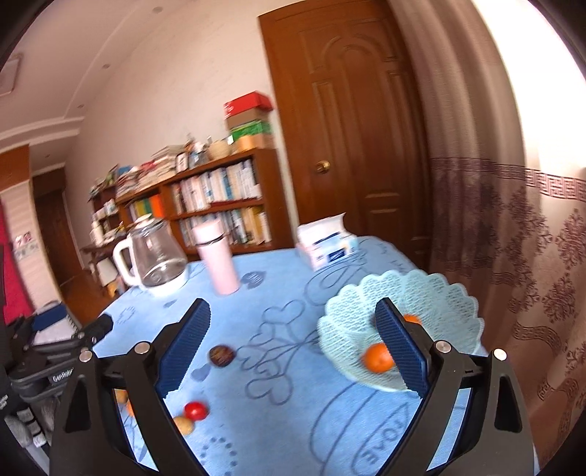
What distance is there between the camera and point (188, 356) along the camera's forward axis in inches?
3.23

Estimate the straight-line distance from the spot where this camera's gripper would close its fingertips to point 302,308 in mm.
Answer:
271

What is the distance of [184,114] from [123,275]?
1.405 meters

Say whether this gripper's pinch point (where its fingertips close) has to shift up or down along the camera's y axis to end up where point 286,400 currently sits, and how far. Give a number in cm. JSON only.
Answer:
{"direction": "down", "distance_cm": 15.5}

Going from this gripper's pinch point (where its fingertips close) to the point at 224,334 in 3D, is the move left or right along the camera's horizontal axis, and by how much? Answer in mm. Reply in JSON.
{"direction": "left", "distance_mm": 116}

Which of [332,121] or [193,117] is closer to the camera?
[332,121]

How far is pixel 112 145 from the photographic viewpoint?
1831 mm

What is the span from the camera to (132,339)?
0.341 m

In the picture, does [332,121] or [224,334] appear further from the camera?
[332,121]

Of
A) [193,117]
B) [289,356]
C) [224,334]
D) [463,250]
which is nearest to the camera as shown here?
[289,356]

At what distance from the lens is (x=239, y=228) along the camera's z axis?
1.329 meters

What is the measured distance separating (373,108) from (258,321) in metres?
1.145

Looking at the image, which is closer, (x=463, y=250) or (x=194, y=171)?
(x=463, y=250)

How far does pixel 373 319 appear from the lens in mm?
313

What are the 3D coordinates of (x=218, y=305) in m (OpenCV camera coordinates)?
(-0.150, 0.137, 0.440)

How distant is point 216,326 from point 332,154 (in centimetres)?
105.7

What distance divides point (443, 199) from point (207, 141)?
130.6 cm

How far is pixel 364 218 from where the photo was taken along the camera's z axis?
3.950 ft

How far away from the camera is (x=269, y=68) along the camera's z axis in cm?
106.6

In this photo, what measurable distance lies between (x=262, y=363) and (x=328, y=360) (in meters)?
0.094

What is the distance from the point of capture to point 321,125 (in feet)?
3.638

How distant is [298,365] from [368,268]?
0.884 feet

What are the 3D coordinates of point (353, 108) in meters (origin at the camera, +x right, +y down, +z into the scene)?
(0.336, -0.695, 1.018)

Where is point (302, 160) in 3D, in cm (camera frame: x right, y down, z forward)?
(6.8, -44.8, 121.8)

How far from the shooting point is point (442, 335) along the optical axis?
0.237 m

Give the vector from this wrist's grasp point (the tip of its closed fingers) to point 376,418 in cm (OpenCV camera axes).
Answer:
(8.9, 15.2, 3.9)

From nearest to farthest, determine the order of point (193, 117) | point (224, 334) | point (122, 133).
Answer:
point (224, 334)
point (193, 117)
point (122, 133)
